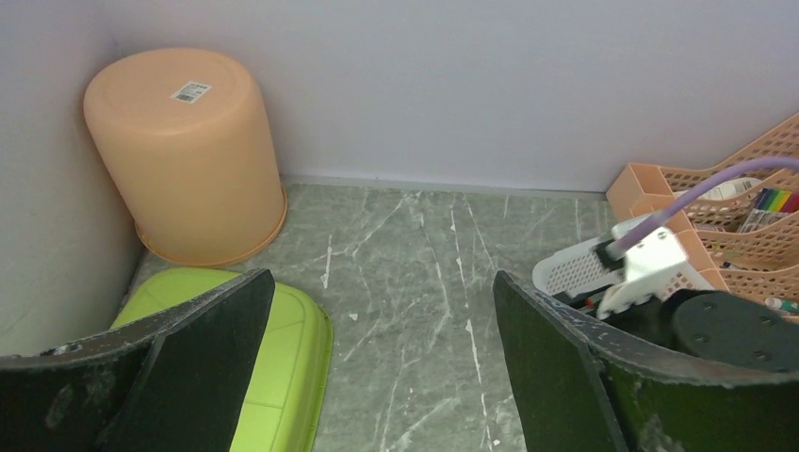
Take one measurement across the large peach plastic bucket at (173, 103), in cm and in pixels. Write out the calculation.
True size ≈ 20.5 cm
Edge pixels: (115, 181), (268, 130)
Apparent size = √((268 − 115)² + (181 − 130)²) = 161 px
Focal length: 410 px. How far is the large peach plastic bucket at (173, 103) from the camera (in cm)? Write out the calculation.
Distance = focal length × true size / apparent size = 410 × 20.5 / 161 = 52.2 cm
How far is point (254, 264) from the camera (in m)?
0.648
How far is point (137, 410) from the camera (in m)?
0.073
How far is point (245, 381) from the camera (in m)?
0.125
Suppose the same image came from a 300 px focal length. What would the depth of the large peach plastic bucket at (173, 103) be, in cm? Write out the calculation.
Distance = focal length × true size / apparent size = 300 × 20.5 / 161 = 38.2 cm
